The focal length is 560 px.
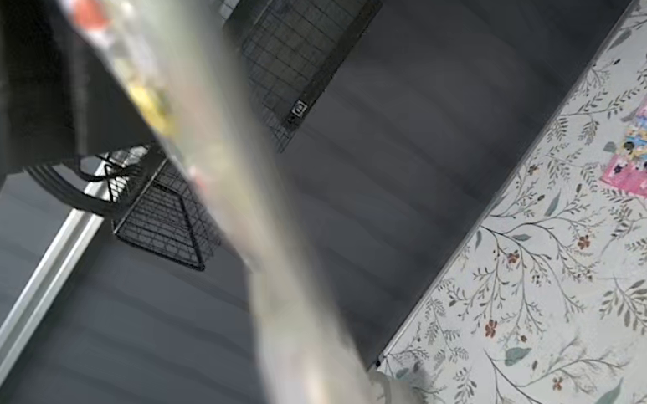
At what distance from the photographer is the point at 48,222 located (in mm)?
672

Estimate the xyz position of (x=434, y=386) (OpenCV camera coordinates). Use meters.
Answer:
(0.123, 0.186, 0.596)

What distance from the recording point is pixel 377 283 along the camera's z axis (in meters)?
0.75

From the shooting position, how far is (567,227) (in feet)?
1.74

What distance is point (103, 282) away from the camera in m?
0.70

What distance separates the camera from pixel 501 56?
67.5 centimetres

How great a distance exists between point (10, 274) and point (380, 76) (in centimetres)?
46.1

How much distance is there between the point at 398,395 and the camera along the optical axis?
0.58m

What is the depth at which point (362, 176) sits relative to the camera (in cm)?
70.0

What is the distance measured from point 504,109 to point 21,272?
23.20 inches

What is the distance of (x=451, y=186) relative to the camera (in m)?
0.72

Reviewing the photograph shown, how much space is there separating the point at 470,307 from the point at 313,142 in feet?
0.84

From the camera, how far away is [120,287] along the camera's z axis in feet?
2.32

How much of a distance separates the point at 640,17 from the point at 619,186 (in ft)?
0.69

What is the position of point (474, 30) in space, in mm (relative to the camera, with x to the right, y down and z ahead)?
(185, -194, 661)

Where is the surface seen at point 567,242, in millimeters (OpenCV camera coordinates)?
(240, 37, 519)

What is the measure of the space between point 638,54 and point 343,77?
327 millimetres
